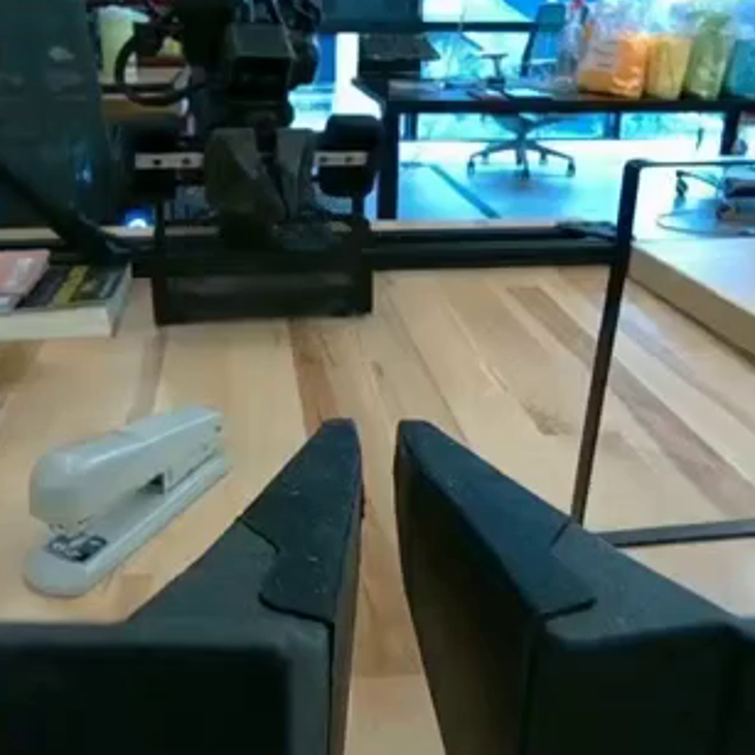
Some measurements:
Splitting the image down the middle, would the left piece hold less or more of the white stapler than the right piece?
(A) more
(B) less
(A)
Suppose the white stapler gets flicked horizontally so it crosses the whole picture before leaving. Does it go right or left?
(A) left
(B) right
(B)
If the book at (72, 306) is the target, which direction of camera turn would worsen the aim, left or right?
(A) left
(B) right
(B)
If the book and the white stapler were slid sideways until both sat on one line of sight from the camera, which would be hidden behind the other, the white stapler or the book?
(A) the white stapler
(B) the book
(B)
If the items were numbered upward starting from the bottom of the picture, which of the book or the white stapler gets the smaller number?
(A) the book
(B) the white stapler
(B)
